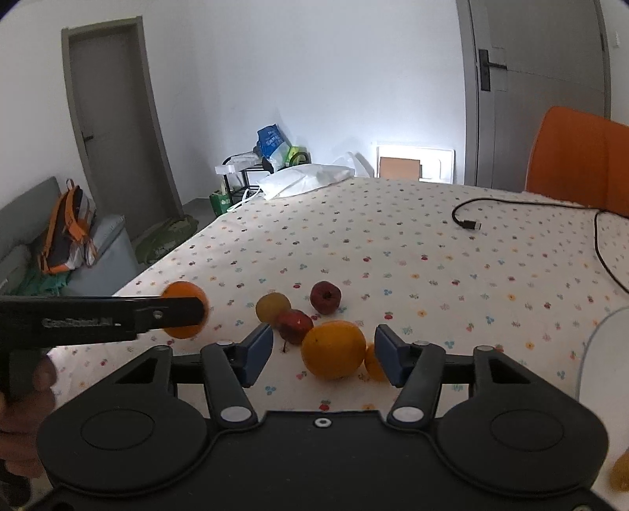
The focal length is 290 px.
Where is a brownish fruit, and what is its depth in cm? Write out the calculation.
Pixel: (324, 295)
Edge pixels: (318, 312), (332, 283)
Apparent size = √((332 - 318)² + (312 - 283)²) = 32 px
Real size ≈ 2.4 cm
Distance from the camera = focal length × real size / apparent size = 290 × 2.4 / 32 = 21.8 cm
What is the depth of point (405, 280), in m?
0.251
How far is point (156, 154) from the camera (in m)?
2.215
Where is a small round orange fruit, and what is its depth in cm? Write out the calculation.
Pixel: (335, 346)
Edge pixels: (302, 358), (365, 342)
Apparent size = √((365 - 302)² + (358 - 342)²) = 65 px
Real size ≈ 3.9 cm
Distance from the camera = focal length × real size / apparent size = 290 × 3.9 / 65 = 17.4 cm
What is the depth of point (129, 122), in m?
1.904
